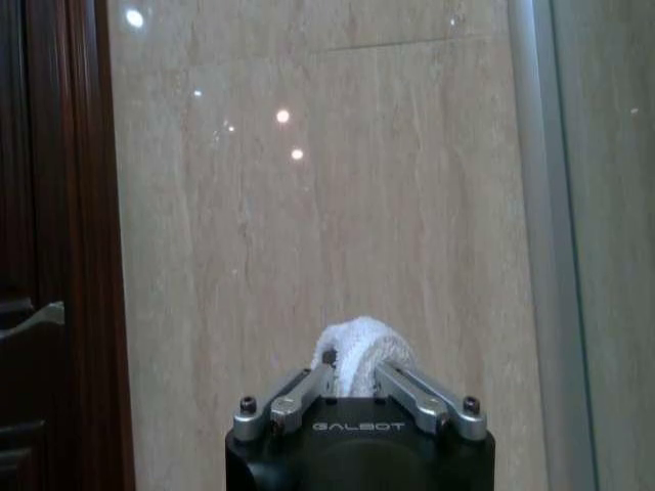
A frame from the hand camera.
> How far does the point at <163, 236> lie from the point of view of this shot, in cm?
39.8 cm
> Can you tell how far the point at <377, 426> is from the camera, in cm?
12.5 cm
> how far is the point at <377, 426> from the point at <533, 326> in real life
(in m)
0.344 m
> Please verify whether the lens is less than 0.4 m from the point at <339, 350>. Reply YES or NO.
YES
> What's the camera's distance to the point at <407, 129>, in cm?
40.0 cm
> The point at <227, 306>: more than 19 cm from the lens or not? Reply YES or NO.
YES
